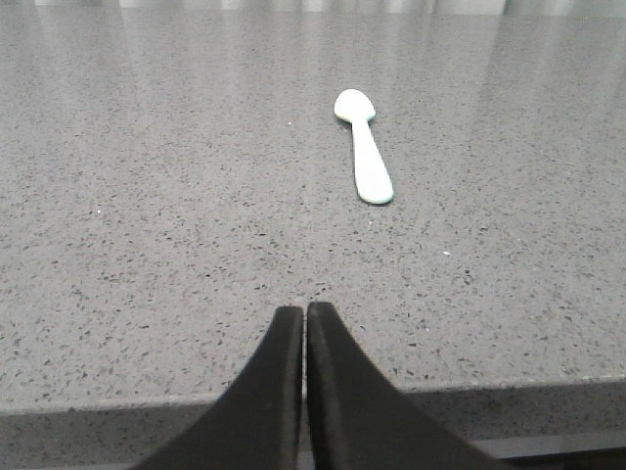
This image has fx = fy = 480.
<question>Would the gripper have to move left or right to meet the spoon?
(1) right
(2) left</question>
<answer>(1)</answer>
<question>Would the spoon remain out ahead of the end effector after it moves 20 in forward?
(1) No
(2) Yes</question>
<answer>(1)</answer>
